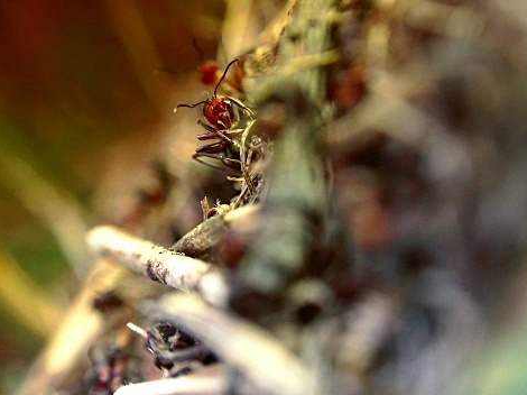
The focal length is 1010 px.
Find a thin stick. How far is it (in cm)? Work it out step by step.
Position in the image: (160, 264)
Endpoints: (88, 233), (228, 292)
Span in pixels = √((228 − 88)² + (292 − 233)²) = 152 px
Real span ≈ 1.1 cm
Depth = focal length × real span / span in pixels = 1010 × 1.1 / 152 = 7.3 cm
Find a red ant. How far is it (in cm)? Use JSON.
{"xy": [220, 128], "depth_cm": 7.6}
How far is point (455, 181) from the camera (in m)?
0.102
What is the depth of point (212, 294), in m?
0.074
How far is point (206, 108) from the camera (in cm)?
7.8
